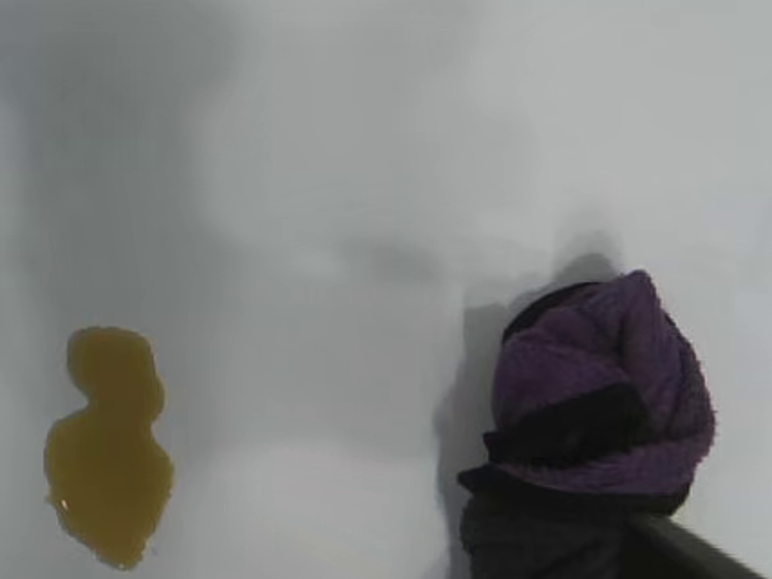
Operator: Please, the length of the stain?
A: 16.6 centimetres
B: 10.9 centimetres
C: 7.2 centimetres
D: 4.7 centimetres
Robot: C
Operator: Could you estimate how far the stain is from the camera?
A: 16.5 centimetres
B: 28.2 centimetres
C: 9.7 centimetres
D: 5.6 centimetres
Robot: B
